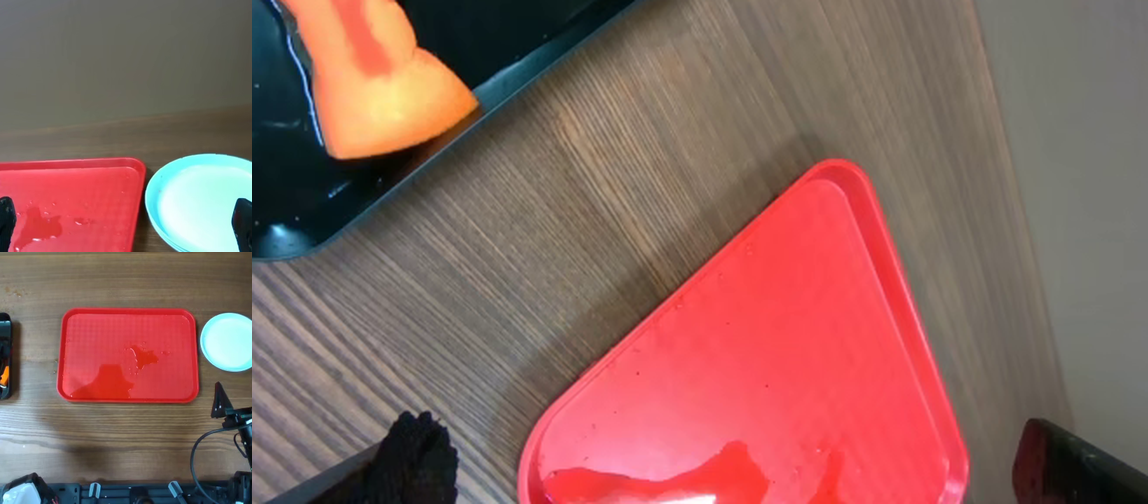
- Test item: indicate whether the tray @ (768,371) is located left or right of the gripper.
- I'd say right.
- How far in front of the end effector tip, along its axis, is the tray @ (768,371)?
- 9.5 inches forward.
